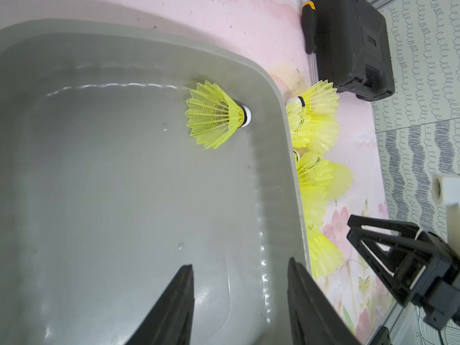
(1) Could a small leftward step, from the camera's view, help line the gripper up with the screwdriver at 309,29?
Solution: no
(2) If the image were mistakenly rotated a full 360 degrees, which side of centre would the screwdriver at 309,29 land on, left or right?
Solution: right
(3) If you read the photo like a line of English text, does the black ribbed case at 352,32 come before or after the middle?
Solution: after
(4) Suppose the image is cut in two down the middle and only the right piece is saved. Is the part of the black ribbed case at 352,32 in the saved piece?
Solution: yes
